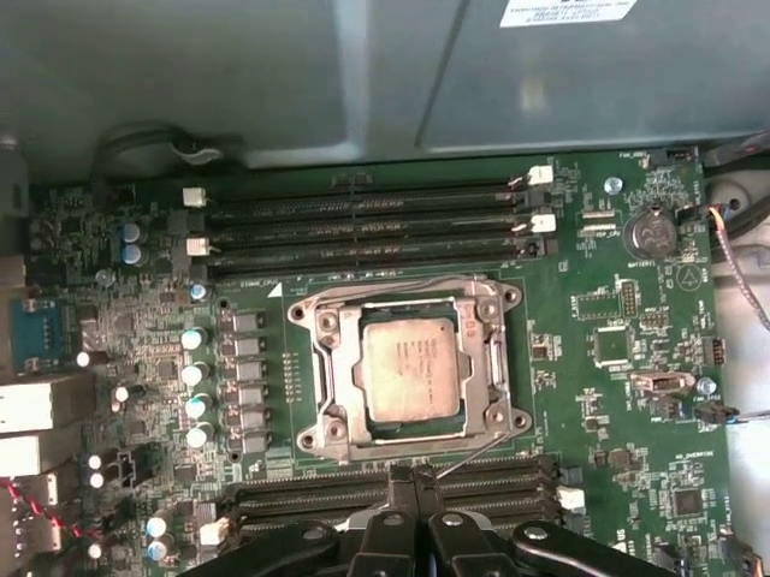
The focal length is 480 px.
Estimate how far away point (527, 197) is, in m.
0.195
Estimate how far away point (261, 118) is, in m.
0.167
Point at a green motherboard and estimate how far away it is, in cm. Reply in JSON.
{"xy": [599, 345], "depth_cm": 21.3}
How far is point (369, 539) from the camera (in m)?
0.098
